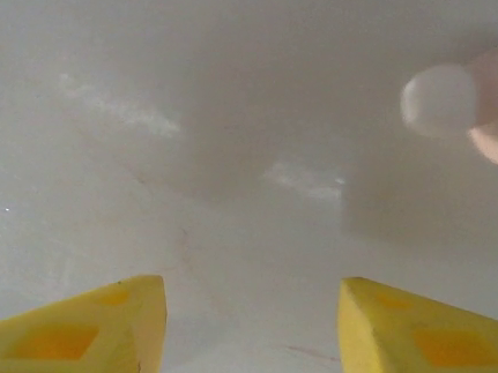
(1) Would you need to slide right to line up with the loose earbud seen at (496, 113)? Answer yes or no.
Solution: Yes.
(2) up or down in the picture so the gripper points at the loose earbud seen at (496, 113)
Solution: Up.
